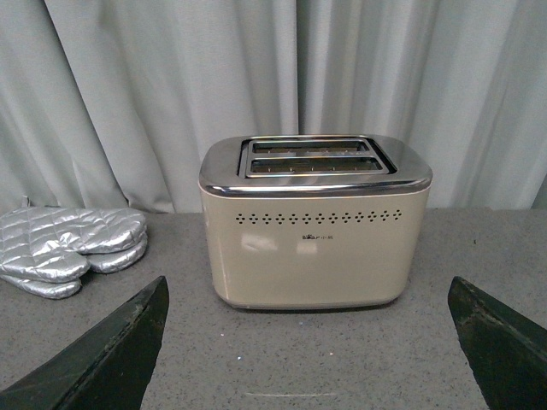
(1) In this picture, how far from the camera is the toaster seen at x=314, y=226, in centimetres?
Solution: 35.1 cm
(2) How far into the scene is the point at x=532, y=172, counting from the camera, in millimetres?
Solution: 605 mm
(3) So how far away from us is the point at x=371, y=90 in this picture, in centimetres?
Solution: 56.3 cm
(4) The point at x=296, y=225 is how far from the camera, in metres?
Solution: 0.349 m
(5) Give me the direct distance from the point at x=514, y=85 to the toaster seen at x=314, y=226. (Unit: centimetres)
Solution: 46.6 cm
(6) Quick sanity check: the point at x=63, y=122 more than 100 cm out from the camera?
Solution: nope
